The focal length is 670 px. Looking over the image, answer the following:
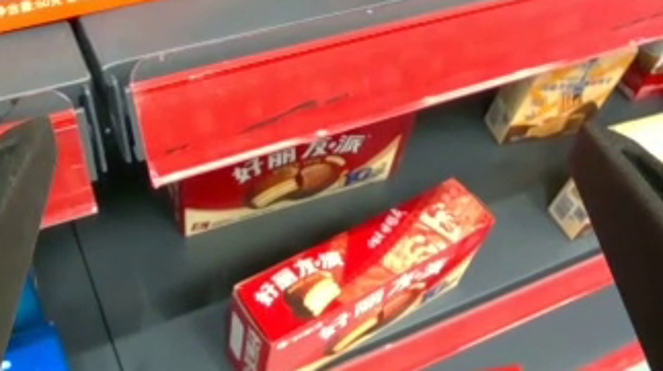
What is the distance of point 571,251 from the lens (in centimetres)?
75.9

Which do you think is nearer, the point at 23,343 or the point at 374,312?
the point at 23,343

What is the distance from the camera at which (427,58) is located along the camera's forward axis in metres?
0.29

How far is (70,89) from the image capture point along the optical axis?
0.23 meters

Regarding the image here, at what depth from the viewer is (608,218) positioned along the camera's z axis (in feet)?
0.39

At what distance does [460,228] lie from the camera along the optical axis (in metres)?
0.61

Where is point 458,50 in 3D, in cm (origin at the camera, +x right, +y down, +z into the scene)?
(5.4, -5.9, 29.4)

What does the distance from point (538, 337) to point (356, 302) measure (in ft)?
1.89

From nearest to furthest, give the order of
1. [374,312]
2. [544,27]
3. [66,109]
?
[66,109]
[544,27]
[374,312]

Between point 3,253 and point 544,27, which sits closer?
point 3,253

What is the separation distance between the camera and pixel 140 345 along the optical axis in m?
0.61

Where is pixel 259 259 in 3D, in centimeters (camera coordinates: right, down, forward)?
(-7.5, 7.5, 68.3)

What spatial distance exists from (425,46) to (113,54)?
5.04 inches

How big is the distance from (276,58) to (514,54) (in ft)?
0.39

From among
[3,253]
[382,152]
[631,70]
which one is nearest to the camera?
[3,253]

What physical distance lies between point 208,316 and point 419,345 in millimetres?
209

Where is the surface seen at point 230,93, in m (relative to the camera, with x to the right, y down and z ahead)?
(-0.039, -0.035, 0.250)

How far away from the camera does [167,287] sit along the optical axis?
64.7cm

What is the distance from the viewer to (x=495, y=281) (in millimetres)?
717

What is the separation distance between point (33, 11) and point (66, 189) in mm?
67

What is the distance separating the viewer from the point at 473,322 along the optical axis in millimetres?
711

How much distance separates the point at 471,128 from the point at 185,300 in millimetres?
409

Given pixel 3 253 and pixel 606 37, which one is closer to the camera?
pixel 3 253
